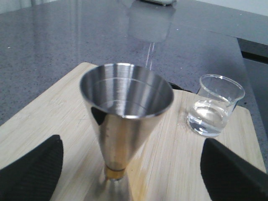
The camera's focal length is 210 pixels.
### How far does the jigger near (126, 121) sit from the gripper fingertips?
The straight-line distance between the gripper tips and the jigger near (126, 121) is 29 millimetres.

